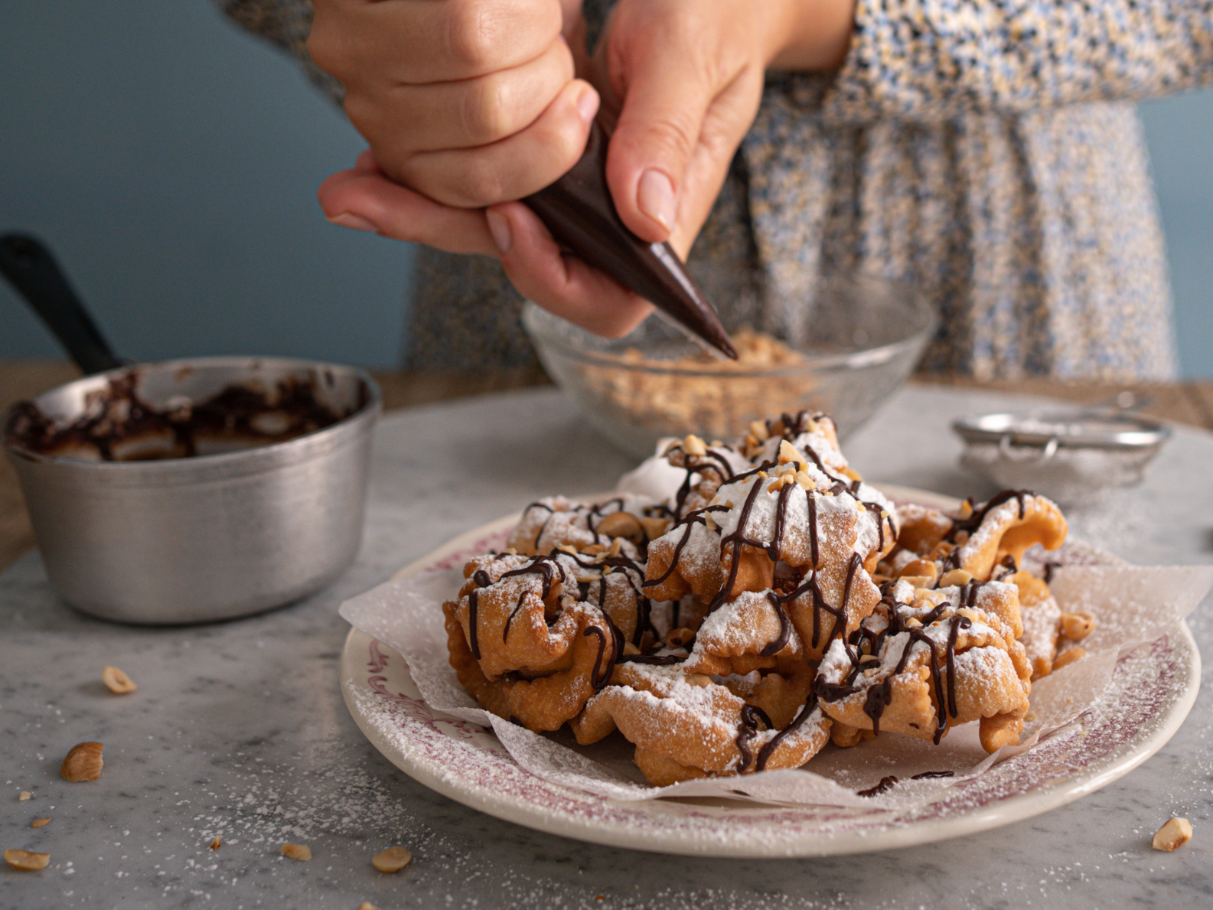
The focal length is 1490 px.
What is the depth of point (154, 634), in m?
0.538
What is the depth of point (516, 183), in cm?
54.3
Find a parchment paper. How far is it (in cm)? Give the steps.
Position in the image: (832, 772)
Endpoints: (433, 707), (1201, 596)
Span in the image = sqrt((1201 - 433)**2 + (707 - 596)**2) = 776 px
Actual span ~ 23.5 cm
Distance = focal length * actual span / span in the image = 1490 * 23.5 / 776 = 45.1 cm
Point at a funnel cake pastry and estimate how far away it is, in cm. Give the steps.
Position in the image: (765, 611)
Endpoints: (448, 624), (1087, 618)
Span in the image = sqrt((1087 - 448)**2 + (624 - 618)**2) = 639 px
Actual span ~ 18.4 cm
Distance = focal length * actual span / span in the image = 1490 * 18.4 / 639 = 42.9 cm
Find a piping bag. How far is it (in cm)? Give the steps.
Position in the image: (621, 246)
Endpoints: (562, 176), (732, 358)
Span in the image = sqrt((732 - 562)**2 + (358 - 176)**2) = 249 px
Actual span ~ 9.3 cm
Distance = focal length * actual span / span in the image = 1490 * 9.3 / 249 = 55.7 cm
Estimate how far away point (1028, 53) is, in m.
0.787
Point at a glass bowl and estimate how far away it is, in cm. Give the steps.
Position in the image: (769, 372)
Endpoints: (558, 383), (933, 333)
Span in the image = sqrt((933 - 558)**2 + (383 - 333)**2) = 378 px
Actual span ~ 17.3 cm
Distance = focal length * actual span / span in the image = 1490 * 17.3 / 378 = 68.2 cm
